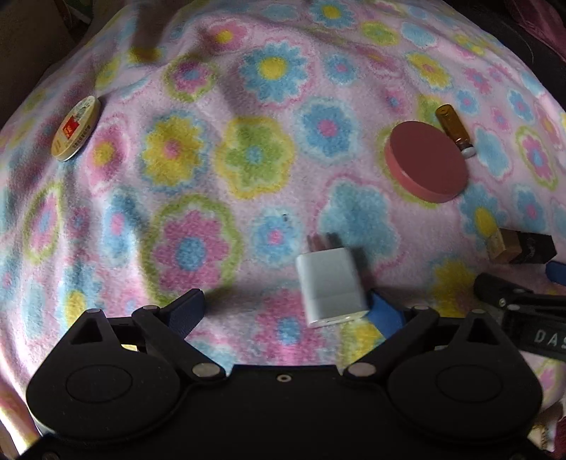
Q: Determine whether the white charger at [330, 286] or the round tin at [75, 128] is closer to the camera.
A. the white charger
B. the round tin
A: A
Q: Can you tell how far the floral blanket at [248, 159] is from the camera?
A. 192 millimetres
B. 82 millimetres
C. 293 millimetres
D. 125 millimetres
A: A
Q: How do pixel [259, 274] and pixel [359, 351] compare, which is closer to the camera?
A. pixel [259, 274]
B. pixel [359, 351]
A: B
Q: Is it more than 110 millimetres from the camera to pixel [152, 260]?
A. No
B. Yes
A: B
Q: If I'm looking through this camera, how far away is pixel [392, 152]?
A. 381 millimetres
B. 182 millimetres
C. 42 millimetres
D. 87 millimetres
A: B
